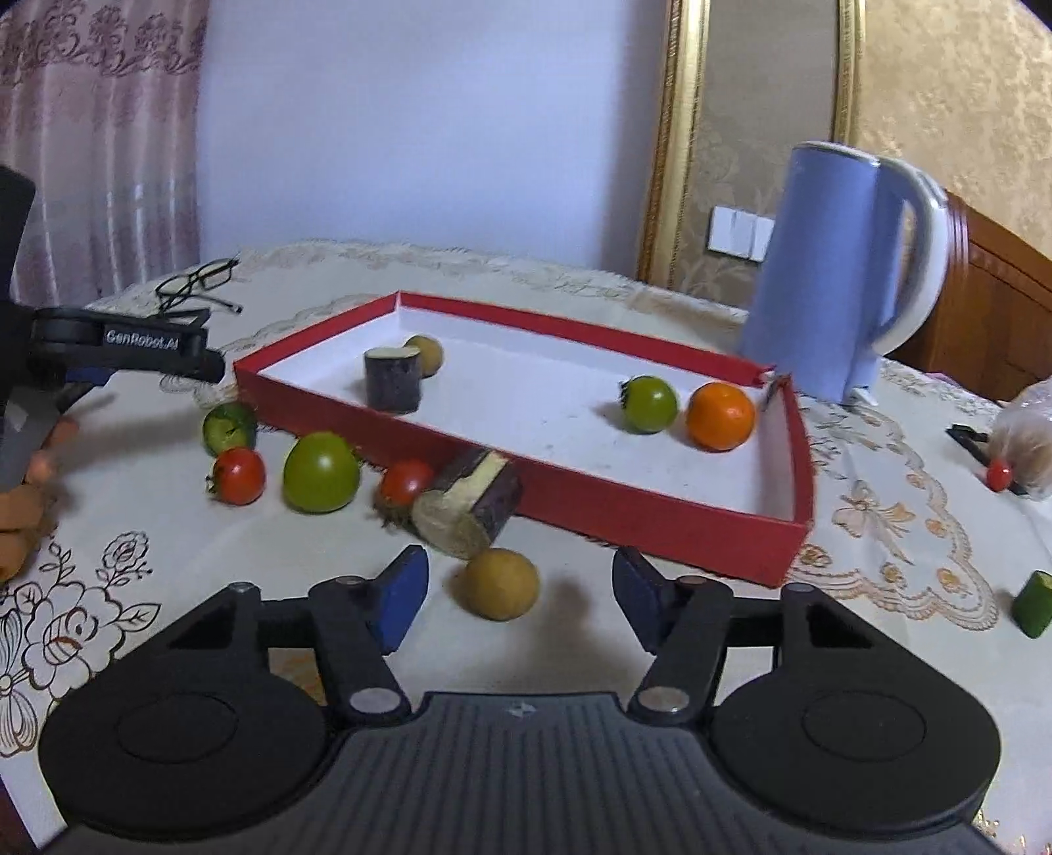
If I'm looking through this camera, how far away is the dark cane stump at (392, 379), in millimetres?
272
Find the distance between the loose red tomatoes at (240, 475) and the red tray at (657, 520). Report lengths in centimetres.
17.9
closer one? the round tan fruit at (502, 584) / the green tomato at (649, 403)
round tan fruit
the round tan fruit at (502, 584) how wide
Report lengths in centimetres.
2.7
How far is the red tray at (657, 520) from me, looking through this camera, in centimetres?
18.8
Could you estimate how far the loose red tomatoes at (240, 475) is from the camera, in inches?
7.6
